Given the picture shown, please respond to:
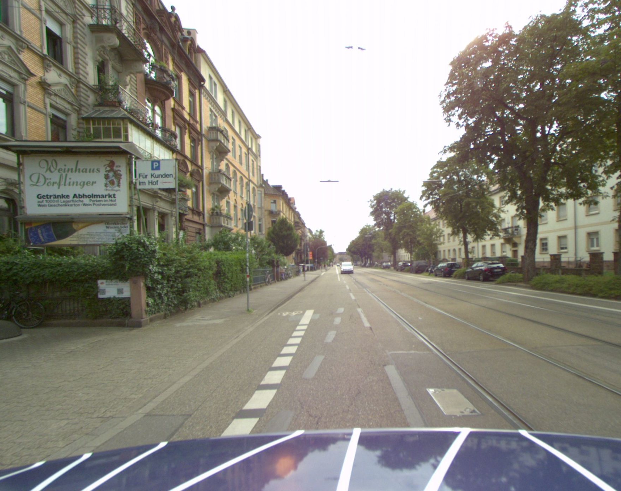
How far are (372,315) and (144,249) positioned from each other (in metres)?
6.42

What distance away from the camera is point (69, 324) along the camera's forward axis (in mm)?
8795

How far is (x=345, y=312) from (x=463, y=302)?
4.84 meters

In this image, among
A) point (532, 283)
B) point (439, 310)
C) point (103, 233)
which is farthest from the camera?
point (532, 283)

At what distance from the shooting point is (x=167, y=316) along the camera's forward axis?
9719 mm

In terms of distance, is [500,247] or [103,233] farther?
[500,247]

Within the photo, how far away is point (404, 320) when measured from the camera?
28.8 feet

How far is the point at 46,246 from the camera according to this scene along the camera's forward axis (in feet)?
30.1

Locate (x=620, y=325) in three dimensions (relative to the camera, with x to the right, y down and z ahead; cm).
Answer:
(733, 188, 652)

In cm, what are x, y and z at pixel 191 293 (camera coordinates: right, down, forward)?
(-381, 160, 1127)

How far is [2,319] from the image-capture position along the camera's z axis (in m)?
8.53

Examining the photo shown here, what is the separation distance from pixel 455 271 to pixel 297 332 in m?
24.8

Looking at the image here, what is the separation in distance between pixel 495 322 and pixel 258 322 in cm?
671

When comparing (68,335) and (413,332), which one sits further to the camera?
(68,335)

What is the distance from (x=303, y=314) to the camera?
10.8 m

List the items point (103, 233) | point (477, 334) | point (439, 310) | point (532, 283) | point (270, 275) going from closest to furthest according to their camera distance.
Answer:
point (477, 334) < point (103, 233) < point (439, 310) < point (532, 283) < point (270, 275)

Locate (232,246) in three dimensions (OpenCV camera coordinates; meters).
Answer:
(-4.27, 0.12, 19.48)

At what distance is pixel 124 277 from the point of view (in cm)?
836

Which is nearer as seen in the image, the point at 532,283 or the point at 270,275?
the point at 532,283

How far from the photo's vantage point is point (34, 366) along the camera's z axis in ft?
20.5

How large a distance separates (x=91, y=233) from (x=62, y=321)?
2232mm

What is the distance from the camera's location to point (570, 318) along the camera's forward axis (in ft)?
25.1

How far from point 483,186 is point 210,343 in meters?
24.7
